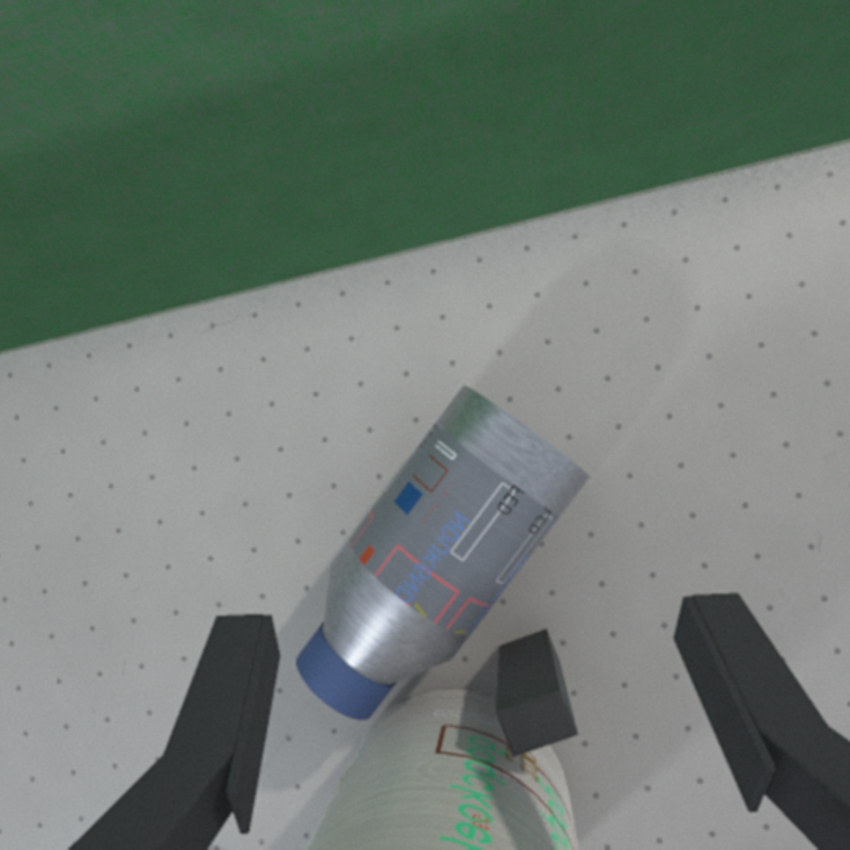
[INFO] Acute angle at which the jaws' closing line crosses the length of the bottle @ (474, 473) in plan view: 51°
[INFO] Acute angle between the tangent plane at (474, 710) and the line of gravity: 0°
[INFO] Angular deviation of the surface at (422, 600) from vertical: 76°
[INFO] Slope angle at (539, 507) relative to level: 43°
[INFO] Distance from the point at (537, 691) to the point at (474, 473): 5.9 centimetres
